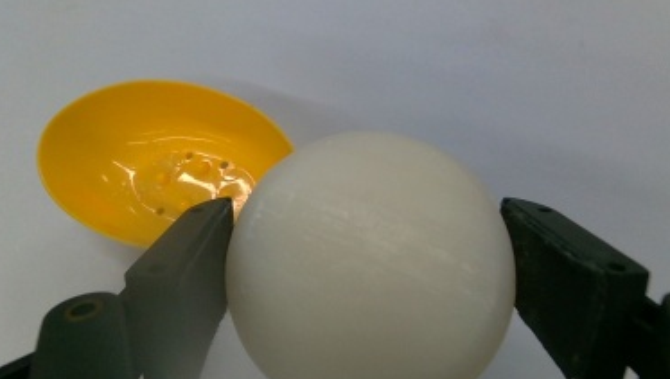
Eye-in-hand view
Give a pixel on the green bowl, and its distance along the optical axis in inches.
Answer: Not in frame
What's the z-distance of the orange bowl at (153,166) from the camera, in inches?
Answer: 7.9 inches
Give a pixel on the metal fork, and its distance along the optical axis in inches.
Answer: Metal fork not found
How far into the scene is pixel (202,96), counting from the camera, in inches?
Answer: 7.4 inches
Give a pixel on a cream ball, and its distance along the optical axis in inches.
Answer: (369,279), 3.0 inches
